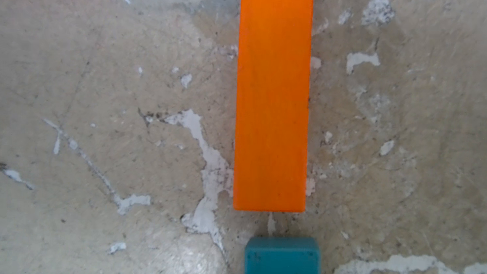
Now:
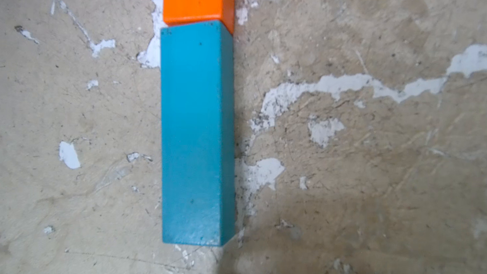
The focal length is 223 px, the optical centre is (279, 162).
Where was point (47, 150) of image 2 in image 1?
out of view
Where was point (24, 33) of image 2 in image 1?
[9, 173]
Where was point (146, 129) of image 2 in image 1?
out of view
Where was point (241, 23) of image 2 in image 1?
[308, 193]
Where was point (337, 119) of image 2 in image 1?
out of view
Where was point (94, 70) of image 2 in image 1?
[120, 229]
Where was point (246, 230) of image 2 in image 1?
out of view
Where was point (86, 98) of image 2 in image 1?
[108, 264]
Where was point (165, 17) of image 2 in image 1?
[235, 204]
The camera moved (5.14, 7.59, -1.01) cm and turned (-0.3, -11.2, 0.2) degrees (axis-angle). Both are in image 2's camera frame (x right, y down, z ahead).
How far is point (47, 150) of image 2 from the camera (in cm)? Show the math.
Same point in image 1: out of view, so can't triangulate
Depth by eye ≈ 12.9 cm
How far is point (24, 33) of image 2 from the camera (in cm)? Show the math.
Same point in image 1: (9, 173)
Lens distortion: small, but non-square pixels can throw off triangulation
Depth by eye ≈ 13.1 cm
